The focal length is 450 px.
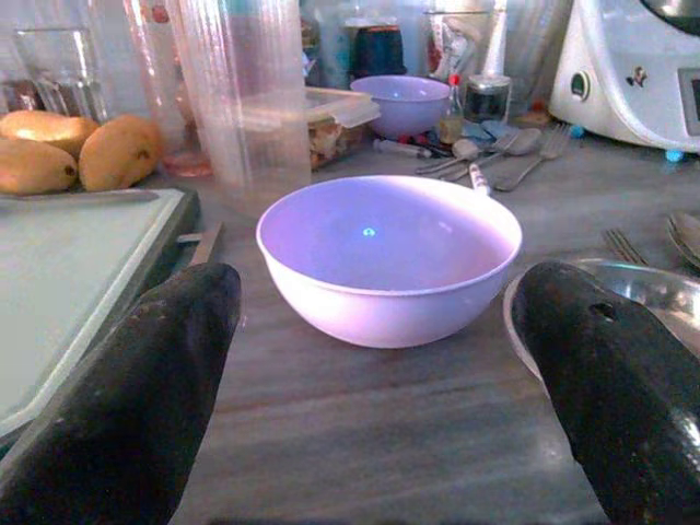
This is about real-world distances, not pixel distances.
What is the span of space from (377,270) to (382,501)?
0.461 ft

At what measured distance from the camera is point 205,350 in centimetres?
7.9

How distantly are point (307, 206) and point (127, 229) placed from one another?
0.15 m

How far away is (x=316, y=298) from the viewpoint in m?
0.19

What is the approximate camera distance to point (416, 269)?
273 millimetres

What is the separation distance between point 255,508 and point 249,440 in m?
0.03

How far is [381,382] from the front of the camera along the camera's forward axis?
213 mm

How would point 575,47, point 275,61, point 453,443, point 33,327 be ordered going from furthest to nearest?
point 575,47, point 275,61, point 33,327, point 453,443

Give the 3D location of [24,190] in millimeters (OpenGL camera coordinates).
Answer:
(-291, 63, -395)

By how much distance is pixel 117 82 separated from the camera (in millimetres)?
557

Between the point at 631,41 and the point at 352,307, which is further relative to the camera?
the point at 631,41

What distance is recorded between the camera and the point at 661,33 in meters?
0.49

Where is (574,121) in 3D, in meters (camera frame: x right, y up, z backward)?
(0.298, 0.185, -0.583)

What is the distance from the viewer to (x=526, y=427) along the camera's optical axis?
0.19 metres

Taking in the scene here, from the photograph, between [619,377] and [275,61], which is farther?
[275,61]

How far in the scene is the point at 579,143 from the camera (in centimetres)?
54.5

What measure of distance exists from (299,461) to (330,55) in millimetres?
609

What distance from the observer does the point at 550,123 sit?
24.88 inches

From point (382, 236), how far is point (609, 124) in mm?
388

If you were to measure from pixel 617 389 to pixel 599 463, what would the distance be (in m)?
0.01

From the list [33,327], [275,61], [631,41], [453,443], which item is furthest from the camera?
[631,41]

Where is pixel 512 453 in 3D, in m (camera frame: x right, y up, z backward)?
(0.066, -0.078, -0.179)

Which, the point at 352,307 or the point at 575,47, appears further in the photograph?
the point at 575,47
